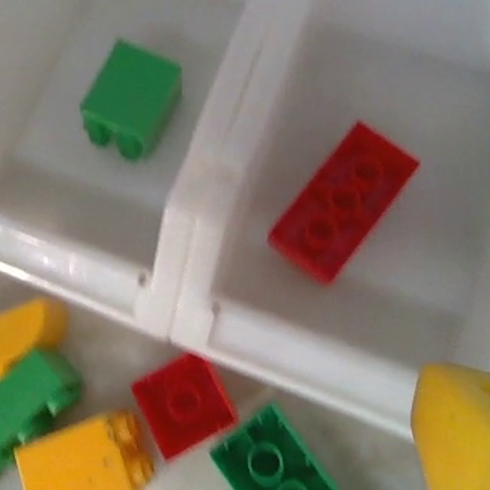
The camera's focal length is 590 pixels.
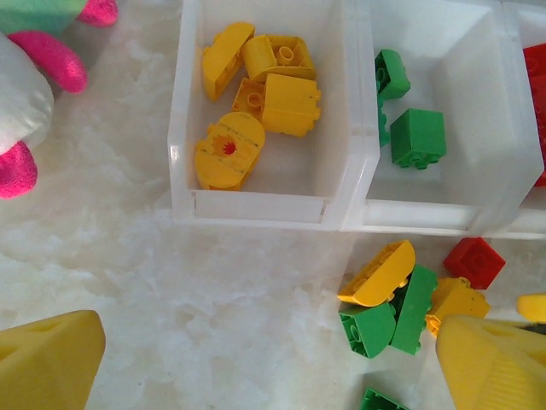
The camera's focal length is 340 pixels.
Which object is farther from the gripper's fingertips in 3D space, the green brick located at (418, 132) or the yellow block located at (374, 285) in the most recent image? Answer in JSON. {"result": "green brick"}
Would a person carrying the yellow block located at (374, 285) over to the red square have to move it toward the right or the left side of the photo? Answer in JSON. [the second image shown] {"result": "right"}
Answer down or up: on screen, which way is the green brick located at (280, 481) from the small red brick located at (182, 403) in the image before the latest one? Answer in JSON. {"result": "down"}
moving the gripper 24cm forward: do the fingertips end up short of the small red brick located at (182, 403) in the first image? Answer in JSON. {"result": false}
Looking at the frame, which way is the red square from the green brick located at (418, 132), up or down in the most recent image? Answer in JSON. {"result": "down"}
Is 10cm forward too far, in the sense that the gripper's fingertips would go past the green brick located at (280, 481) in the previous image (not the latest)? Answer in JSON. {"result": true}
